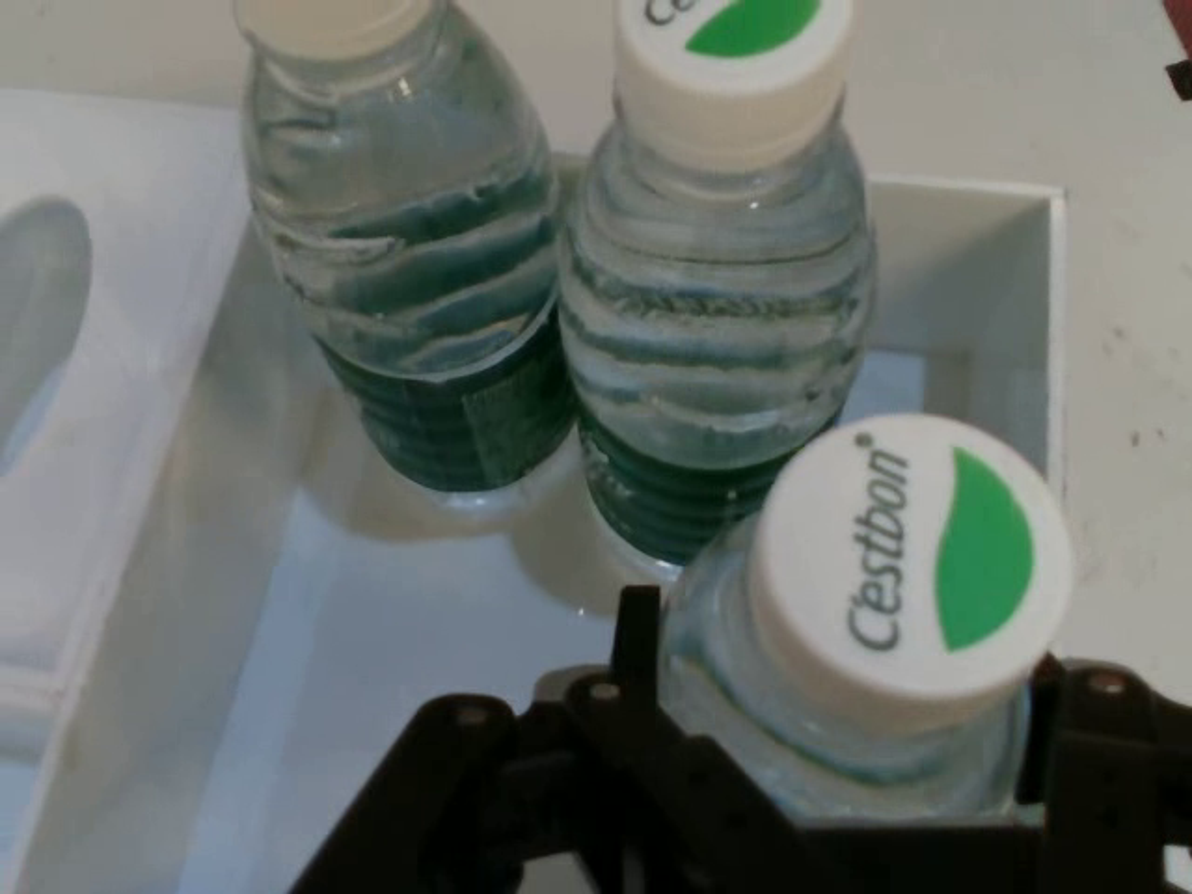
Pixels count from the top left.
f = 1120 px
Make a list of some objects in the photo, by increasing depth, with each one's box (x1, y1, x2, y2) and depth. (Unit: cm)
- white plastic tray: [0, 91, 248, 853]; 28.2 cm
- white plastic tray: [11, 181, 1063, 894]; 31.7 cm

